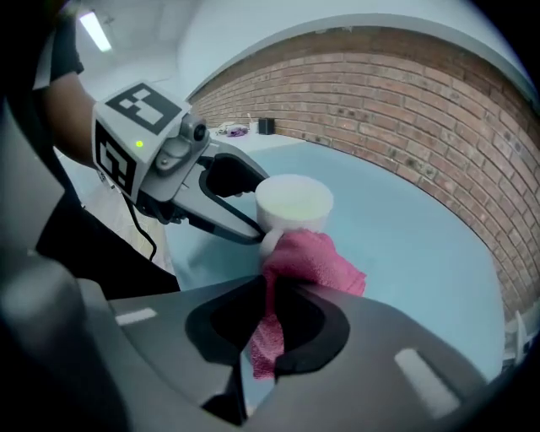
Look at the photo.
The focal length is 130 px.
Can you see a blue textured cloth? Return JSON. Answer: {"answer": false}
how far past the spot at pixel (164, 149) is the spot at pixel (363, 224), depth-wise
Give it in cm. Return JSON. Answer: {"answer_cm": 13.2}
